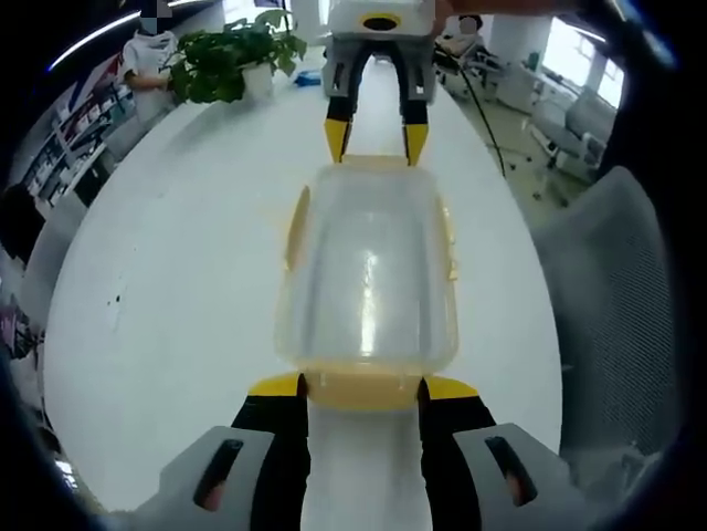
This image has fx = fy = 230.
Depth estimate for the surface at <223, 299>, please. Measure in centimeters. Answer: 21 cm
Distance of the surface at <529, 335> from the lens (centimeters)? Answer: 19 cm
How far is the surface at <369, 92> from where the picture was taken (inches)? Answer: 18 in
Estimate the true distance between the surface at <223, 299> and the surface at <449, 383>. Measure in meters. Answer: 0.22 m
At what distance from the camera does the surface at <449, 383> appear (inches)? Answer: 4 in
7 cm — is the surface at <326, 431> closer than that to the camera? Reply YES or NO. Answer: NO
